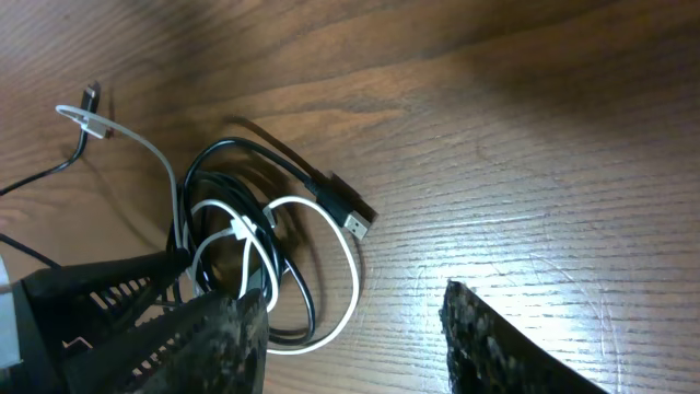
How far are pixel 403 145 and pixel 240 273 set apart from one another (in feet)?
0.480

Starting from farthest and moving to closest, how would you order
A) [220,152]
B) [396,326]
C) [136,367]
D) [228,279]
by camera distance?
[228,279] > [220,152] > [396,326] > [136,367]

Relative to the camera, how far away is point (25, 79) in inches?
12.86

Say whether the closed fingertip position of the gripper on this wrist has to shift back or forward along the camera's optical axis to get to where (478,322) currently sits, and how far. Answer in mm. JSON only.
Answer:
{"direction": "back", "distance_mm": 20}

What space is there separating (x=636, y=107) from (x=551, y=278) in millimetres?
74

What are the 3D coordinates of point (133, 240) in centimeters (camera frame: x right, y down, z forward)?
(-18.2, 3.8, 30.1)

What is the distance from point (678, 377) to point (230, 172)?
9.49 inches

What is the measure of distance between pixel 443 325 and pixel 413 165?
84 mm

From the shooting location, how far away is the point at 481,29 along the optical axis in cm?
14.5

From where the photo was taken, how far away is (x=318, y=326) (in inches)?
8.78

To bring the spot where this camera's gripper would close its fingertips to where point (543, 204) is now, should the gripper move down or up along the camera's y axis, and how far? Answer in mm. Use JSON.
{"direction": "up", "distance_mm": 31}

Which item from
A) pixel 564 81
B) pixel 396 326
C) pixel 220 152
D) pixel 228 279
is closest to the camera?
pixel 564 81

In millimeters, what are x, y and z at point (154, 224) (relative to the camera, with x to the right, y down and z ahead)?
(-153, 24, 282)

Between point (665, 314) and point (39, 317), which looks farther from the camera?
point (39, 317)

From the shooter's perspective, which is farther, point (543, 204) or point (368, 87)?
point (368, 87)

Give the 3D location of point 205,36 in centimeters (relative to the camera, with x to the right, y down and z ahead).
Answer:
(-8.6, -9.7, 21.5)

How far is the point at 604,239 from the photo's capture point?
141mm

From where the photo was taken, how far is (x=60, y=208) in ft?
1.153

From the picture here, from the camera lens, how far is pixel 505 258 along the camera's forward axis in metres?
0.161

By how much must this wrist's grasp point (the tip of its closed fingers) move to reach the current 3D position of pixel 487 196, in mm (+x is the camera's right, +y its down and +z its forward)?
(63, -34, 64)

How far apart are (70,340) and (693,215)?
29.7cm

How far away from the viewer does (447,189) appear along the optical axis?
6.54 inches

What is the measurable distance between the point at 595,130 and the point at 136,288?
26.9 cm

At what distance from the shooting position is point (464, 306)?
8.5cm

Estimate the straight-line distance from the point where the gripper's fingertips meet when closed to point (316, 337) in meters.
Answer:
0.144

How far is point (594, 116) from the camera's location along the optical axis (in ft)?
0.438

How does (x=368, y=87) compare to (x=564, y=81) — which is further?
(x=368, y=87)
